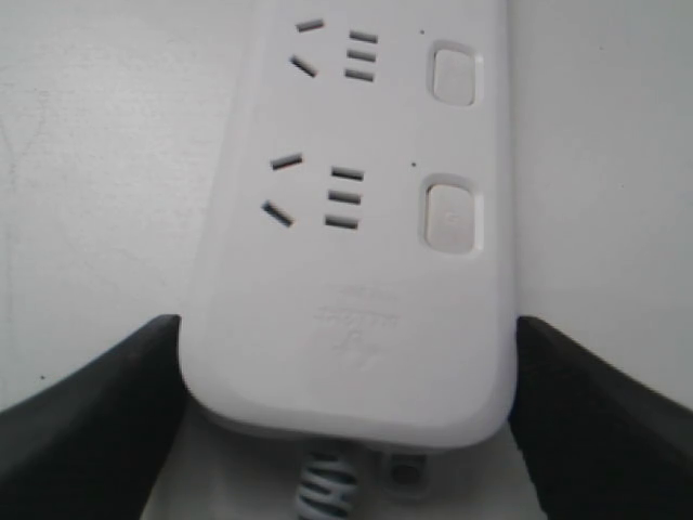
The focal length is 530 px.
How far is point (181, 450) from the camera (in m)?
0.11
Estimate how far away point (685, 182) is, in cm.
16.5
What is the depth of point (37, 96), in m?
0.14
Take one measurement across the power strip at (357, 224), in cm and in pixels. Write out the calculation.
Real span ≈ 6.3 cm
Endpoints: (207, 224), (510, 224)
Span in pixels = 510 − 207 = 303 px
